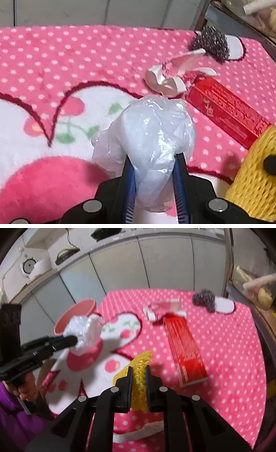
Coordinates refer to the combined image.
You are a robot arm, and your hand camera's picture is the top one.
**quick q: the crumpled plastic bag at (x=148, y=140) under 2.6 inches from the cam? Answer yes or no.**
no

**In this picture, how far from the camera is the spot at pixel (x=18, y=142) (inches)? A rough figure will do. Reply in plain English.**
Measured from the camera, the spot at pixel (x=18, y=142) is 8 inches away.

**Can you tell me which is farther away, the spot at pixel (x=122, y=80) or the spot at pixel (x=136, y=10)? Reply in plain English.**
Between the spot at pixel (x=136, y=10) and the spot at pixel (x=122, y=80), the one that lies farther from the camera is the spot at pixel (x=136, y=10).

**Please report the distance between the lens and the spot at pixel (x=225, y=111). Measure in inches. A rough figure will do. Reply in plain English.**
The distance from the camera to the spot at pixel (x=225, y=111) is 10 inches.

